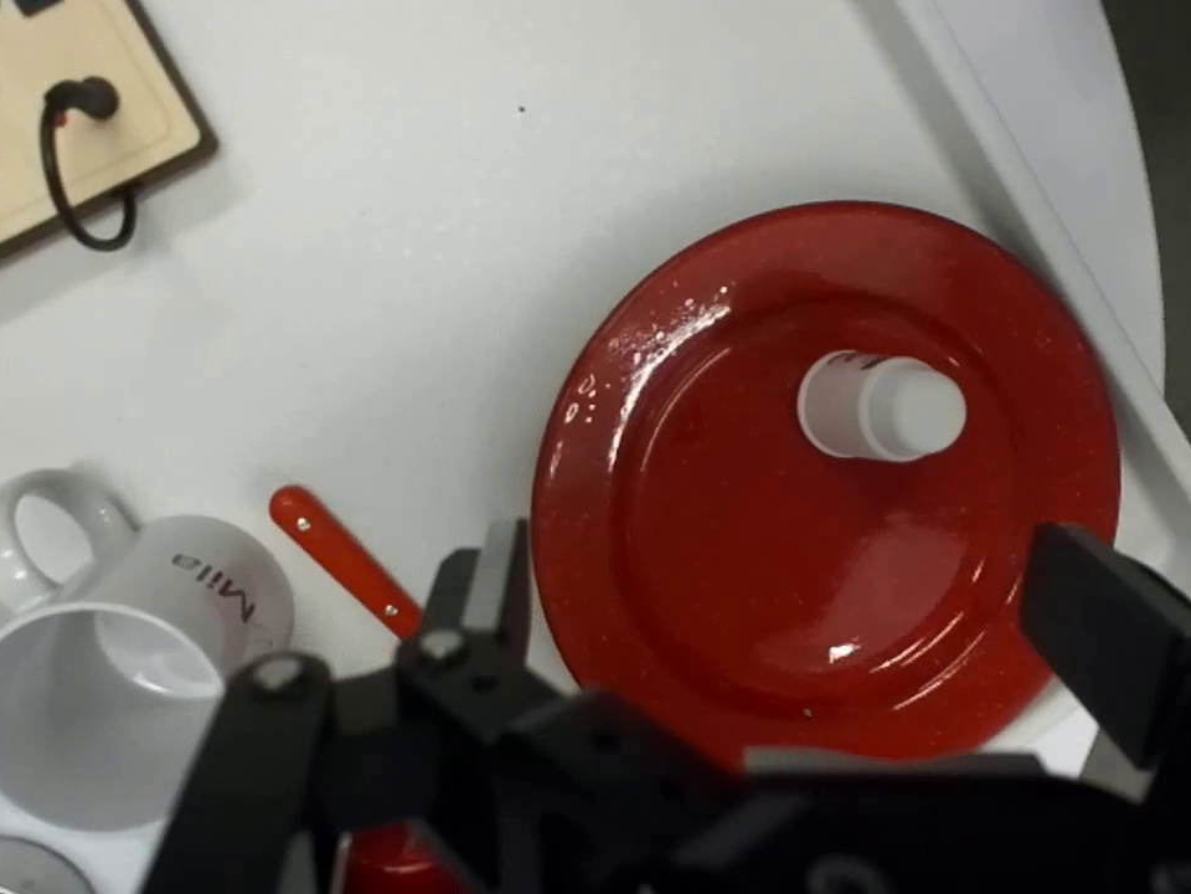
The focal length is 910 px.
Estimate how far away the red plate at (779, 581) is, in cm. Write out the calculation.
Actual size ≈ 25.6 cm
Edge pixels: (533, 494), (1118, 470)
Size in the image = √((1118 - 533)² + (494 - 470)²) = 585 px
Distance = focal length × actual size / size in the image = 910 × 25.6 / 585 = 39.8 cm
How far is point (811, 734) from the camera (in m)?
0.41
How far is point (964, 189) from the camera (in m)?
0.38
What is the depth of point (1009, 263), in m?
0.37
